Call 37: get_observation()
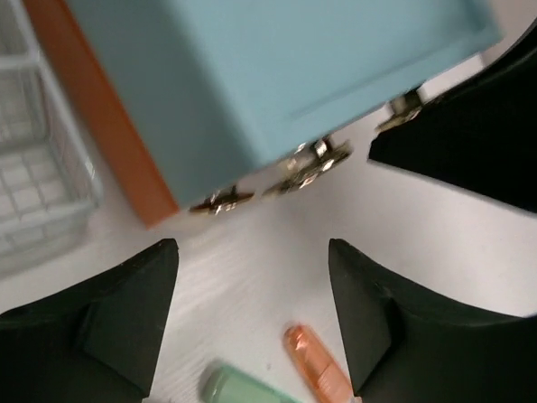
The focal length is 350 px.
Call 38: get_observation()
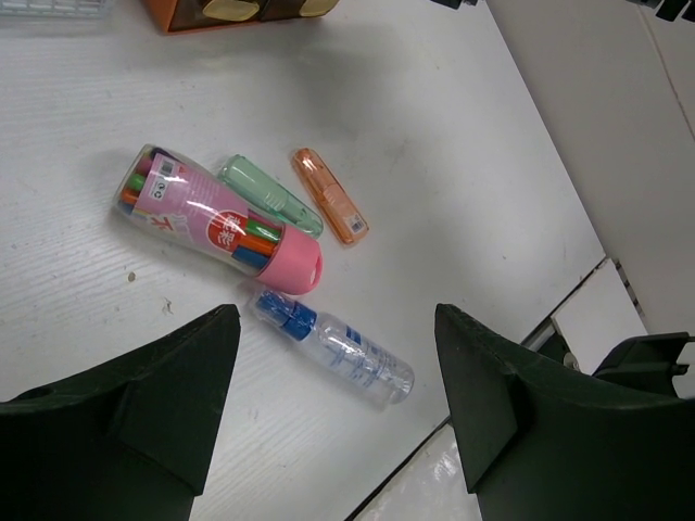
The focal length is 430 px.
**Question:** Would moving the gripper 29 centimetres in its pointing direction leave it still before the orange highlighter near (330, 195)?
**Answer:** no

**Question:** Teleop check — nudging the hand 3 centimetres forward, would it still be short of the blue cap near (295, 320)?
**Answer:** yes

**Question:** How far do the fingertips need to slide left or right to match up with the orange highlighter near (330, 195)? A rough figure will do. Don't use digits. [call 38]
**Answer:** one centimetre to the left

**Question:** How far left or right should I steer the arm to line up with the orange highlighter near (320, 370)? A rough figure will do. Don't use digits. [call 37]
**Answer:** five centimetres to the right

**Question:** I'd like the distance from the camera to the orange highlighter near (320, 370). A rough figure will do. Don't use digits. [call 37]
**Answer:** twenty-five centimetres

